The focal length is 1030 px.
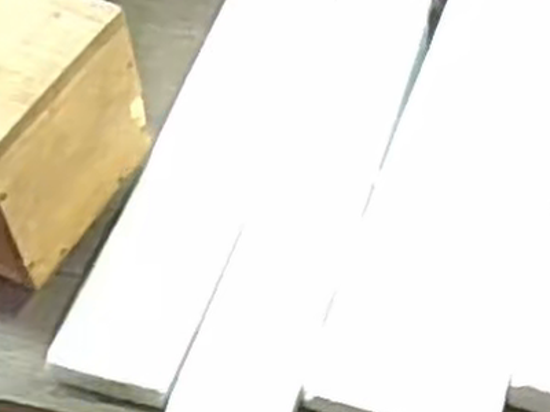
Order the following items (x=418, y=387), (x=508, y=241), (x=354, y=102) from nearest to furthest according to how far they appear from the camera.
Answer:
(x=418, y=387), (x=508, y=241), (x=354, y=102)

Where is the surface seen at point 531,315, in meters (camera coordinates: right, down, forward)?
(0.208, 0.089, 0.825)

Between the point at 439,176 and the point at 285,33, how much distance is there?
9.53 inches

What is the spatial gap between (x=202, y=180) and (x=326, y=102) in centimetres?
15.6

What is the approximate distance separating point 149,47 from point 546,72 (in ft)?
1.343

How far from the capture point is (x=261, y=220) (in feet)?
2.936

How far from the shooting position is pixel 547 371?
791mm

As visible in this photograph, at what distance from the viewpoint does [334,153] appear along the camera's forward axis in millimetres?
952

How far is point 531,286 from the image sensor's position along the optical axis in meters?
0.844

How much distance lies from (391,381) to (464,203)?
197mm

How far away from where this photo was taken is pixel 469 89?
3.272 ft

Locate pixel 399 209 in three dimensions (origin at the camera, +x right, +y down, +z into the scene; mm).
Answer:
(111, 3, 910)

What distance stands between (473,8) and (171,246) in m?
0.418

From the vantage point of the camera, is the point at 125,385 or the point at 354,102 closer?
the point at 125,385

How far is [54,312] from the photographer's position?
34.27 inches

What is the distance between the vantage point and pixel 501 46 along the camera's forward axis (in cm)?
103.6

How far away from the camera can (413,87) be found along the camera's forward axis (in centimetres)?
100.2

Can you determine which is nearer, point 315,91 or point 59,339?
point 59,339

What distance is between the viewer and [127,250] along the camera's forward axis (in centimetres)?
89.4

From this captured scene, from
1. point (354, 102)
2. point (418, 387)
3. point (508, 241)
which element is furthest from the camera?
point (354, 102)

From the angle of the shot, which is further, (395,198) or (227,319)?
(395,198)

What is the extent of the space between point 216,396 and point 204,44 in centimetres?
41.2

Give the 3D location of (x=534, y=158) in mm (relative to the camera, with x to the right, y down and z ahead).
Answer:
(238, -44, 938)
